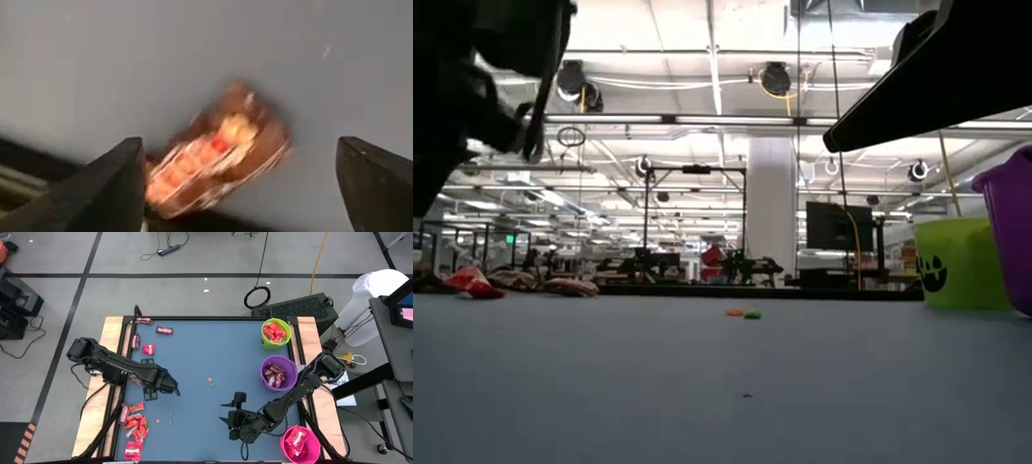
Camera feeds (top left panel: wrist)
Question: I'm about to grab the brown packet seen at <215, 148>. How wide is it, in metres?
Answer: 0.036 m

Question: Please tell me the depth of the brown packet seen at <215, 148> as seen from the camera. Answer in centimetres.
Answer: 18.7 cm

